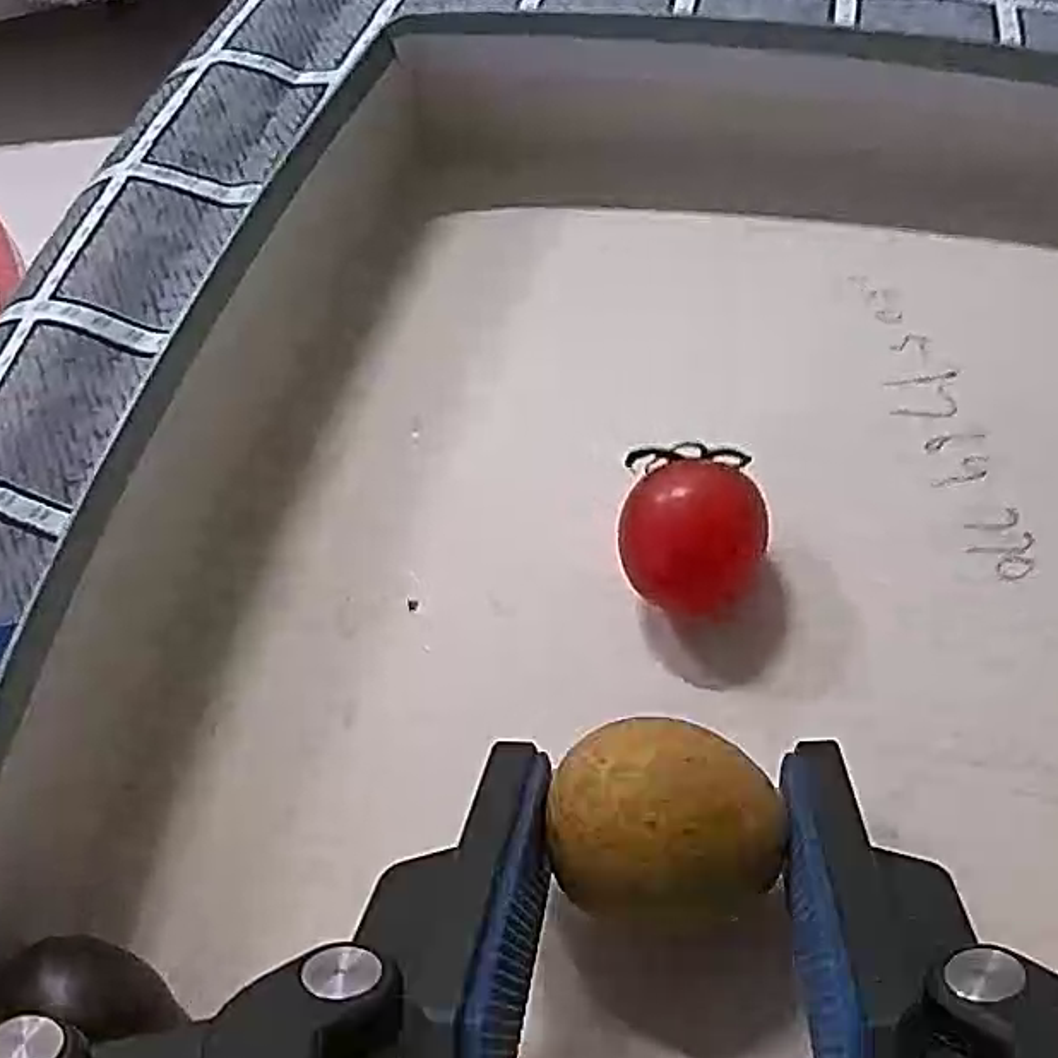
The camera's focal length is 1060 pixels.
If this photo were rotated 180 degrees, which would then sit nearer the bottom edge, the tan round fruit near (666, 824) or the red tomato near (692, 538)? the red tomato
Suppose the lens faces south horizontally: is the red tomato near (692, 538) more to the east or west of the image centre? west
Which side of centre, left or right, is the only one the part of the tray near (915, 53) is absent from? left
